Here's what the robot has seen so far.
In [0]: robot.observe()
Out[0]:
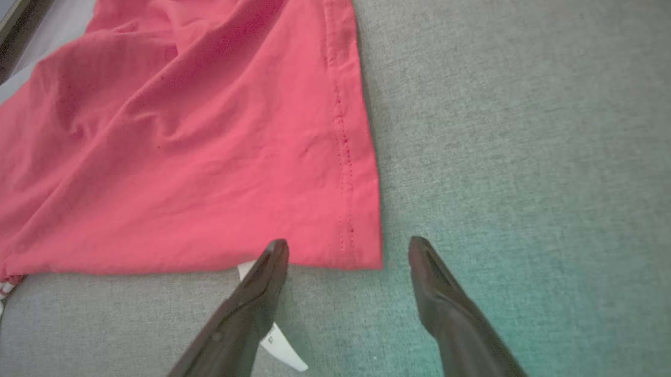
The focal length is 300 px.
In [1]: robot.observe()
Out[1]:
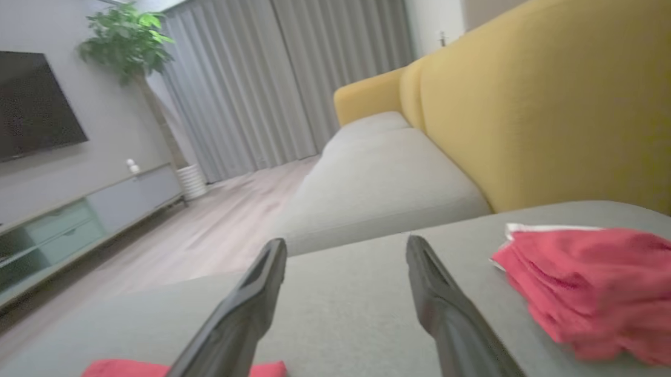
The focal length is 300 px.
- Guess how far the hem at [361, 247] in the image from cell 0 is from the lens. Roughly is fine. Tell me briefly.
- About 13 cm.
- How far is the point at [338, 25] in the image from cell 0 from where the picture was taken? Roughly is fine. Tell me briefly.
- Around 17 cm.
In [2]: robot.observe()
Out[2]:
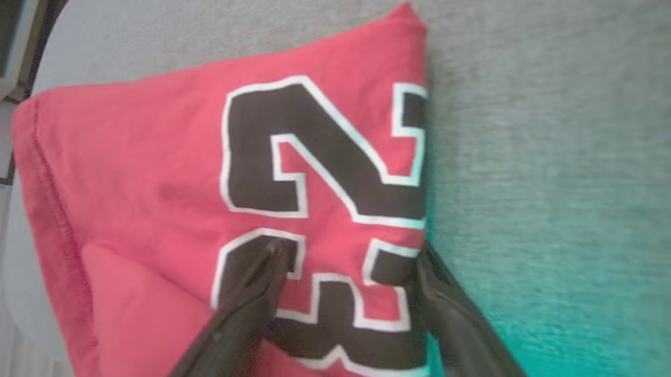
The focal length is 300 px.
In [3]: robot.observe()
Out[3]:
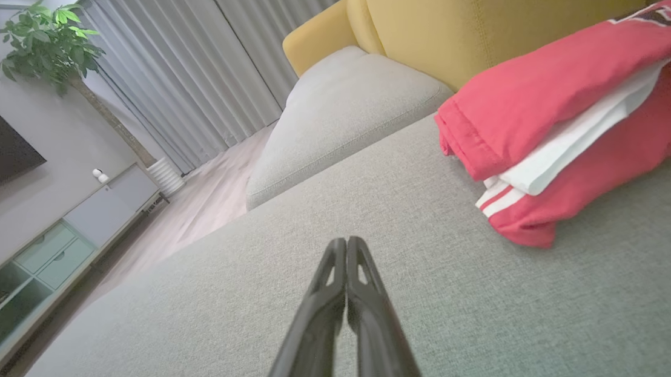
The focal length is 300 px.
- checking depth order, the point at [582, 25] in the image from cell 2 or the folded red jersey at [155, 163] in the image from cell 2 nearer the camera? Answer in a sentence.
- The point at [582, 25] in the image from cell 2 is closer.
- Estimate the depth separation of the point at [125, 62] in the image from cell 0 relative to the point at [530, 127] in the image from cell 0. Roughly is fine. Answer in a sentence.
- The gap is 9 cm.
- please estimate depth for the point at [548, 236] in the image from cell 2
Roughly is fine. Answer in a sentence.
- It's about 7 cm away.
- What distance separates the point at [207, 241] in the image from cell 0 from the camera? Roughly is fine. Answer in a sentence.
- That's 16 cm.
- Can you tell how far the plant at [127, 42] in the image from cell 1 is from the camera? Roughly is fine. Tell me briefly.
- 298 cm.
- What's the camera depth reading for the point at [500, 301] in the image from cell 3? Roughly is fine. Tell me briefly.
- About 16 cm from the camera.
